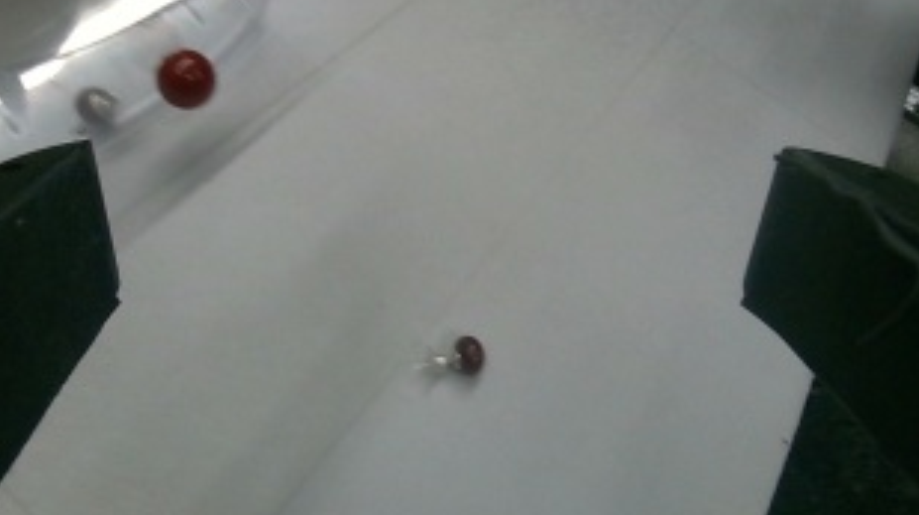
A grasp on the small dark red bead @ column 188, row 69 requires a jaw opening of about 0.6 inches.
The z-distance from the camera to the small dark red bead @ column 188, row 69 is 7.2 inches.
